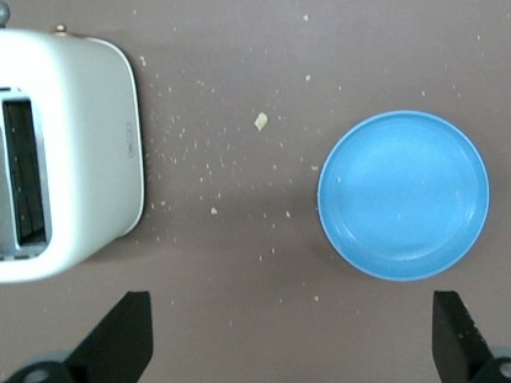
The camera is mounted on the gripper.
> Pretend the robot grabs the blue plate @ column 403, row 190 and brings it to the toaster. Does the gripper carry it left or right in the frame?
left
> Does the blue plate @ column 403, row 190 span more than 40 cm in width?
no
> Relative to the photo, should the blue plate @ column 403, row 190 be pushed down or up so it arrives at the toaster?
up
